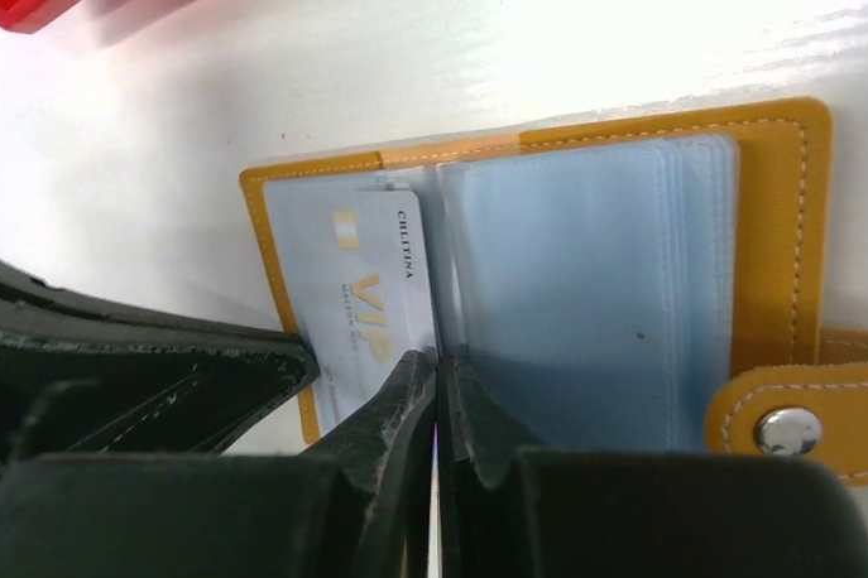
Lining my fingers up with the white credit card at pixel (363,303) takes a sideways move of 2.2cm to the left.
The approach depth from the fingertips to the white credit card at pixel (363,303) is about 2.2cm.
